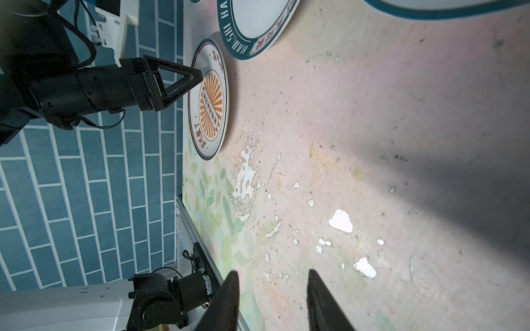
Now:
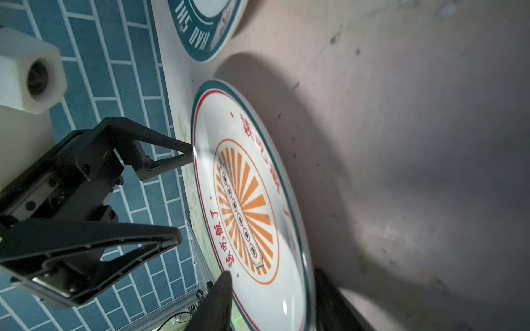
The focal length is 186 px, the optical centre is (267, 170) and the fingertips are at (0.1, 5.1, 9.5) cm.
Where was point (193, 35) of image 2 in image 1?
[235, 44]
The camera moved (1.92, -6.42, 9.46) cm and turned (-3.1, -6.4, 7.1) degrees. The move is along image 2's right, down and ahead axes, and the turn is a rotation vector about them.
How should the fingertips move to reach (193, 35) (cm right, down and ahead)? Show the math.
Same point in image 1: (235, 44)
Lens distortion: small
With the camera's turn undone = (235, 44) rotated by (3.1, 6.4, -7.1) degrees = (239, 35)
Disparity in x = 239 - 193 = 46 px
Pixels from centre = 239 - 267 = -28 px
Depth = (focal length * move right - pixels from centre * move ahead) / disparity = (186 * 1.92 - (-28) * 9.46) / 46 = (357.12 - (-264.88)) / 46 = 622 / 46 = 13.5 cm
Right of the camera: about -5.4 cm
Down from the camera: about -9.2 cm
Offset = (right, down, depth) - fingertips = (-5.4, -9.2, 13.5) - (0.1, 5.1, 9.5) = (-5.5, -14.3, 4.0) cm
Between the fingers? no
